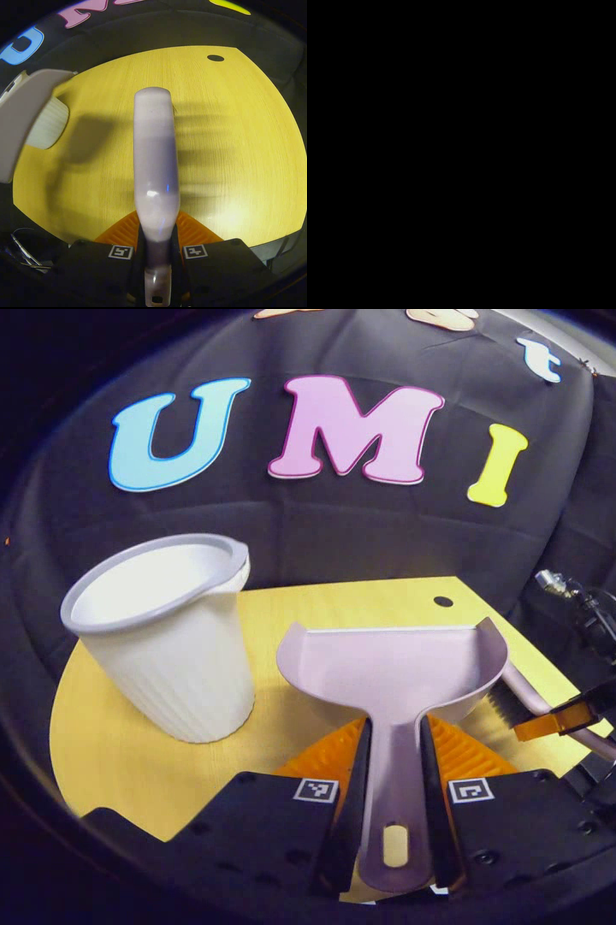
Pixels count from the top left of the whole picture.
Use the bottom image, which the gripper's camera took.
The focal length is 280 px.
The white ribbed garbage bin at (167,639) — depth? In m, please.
0.219
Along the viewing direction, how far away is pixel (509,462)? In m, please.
0.458
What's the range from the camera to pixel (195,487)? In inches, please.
18.4
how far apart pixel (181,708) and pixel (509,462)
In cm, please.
88.4
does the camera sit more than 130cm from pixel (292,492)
No.
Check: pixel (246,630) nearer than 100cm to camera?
Yes.
